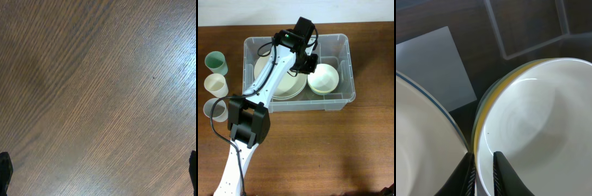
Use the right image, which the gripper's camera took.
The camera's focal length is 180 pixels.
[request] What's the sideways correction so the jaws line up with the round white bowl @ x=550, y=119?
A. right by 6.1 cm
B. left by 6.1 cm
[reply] A
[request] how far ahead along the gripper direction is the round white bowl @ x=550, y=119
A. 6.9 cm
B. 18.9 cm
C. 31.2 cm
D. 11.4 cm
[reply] A
